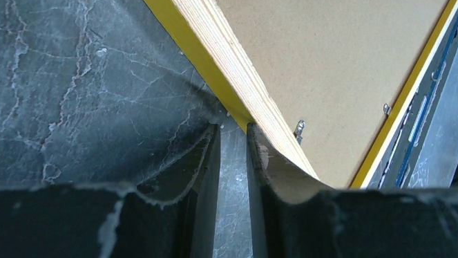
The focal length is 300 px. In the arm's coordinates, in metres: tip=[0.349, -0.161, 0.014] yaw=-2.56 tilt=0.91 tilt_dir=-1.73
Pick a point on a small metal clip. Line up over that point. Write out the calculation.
Small metal clip: at (300, 126)
Where the gripper would land: (224, 127)
Gap right in the image ≈ 0.062 m
Gap up in the image ≈ -0.015 m
Image right, in the arm's axes = (cos(yaw), sin(yaw)) = (cos(-2.56), sin(-2.56)) = (-0.836, -0.549)
Image up, in the arm's axes = (-sin(yaw), cos(yaw)) = (0.549, -0.836)
Move = gap right × image right + gap up × image up = 0.062 × (-0.836, -0.549) + (-0.015) × (0.549, -0.836) = (-0.060, -0.021) m
New position = tip + move = (0.349, -0.161) + (-0.060, -0.021) = (0.289, -0.182) m
Length of the move = √((-0.060)² + (-0.021)²) = 0.064 m
Lined up before moving (within 0.02 m)? 0.064 ≥ 0.02, so no
